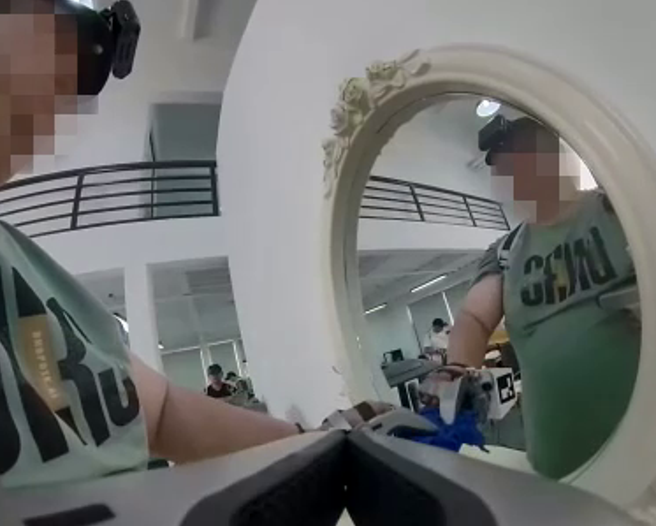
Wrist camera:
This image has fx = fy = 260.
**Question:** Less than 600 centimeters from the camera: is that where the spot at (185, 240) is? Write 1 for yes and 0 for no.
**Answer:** 1

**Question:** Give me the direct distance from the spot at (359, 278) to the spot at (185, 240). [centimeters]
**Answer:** 223.4 centimeters

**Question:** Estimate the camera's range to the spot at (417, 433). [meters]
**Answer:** 0.296 meters

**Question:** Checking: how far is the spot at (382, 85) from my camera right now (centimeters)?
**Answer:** 33.4 centimeters

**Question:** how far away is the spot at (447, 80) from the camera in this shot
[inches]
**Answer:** 10.0 inches

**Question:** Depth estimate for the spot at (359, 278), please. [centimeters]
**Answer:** 53.3 centimeters

